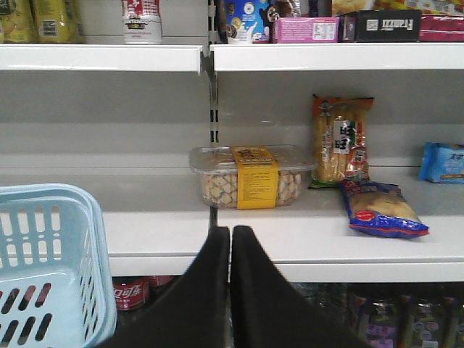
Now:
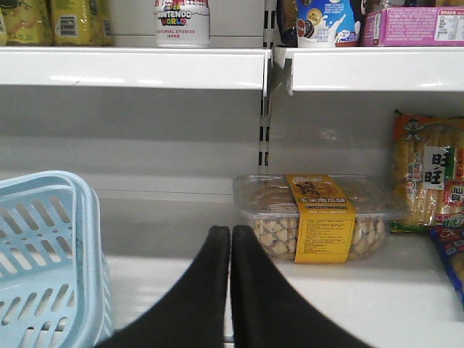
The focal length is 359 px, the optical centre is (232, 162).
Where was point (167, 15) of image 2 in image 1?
[131, 22]
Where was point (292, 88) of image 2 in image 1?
[215, 69]
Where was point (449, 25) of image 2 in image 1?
[321, 29]
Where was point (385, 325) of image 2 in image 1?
[295, 240]
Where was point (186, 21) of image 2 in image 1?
[145, 26]
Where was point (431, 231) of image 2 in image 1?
[340, 184]
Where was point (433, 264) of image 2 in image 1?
[338, 205]
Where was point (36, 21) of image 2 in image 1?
[25, 24]
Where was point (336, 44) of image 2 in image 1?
[253, 42]
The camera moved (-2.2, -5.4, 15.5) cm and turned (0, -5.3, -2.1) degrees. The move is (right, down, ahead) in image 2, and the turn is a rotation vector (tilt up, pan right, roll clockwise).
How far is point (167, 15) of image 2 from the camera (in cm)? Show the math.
In image 1: (131, 22)
Lens distortion: small
Corrected for the turn = (131, 22) rotated by (0, 5.3, 2.1) degrees = (171, 22)
Parallax in y = 22 − 15 = 7 px, too small to triangulate
Depth by eye ≈ 31.8 cm
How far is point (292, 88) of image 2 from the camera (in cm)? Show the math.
In image 1: (215, 69)
Lens distortion: small
Corrected for the turn = (215, 69) rotated by (0, 5.3, 2.1) degrees = (252, 69)
Parallax in x = 252 − 292 = -40 px
Pixels from centre = 252 − 232 = 20 px
Depth = (focal length × move right − pixels from centre × move ahead) / parallax = (359 × (-2.2) − 20 × 15.5) / (-40) = (-789.8 − 310) / (-40) = -1099.8 / (-40) = 27.5 cm
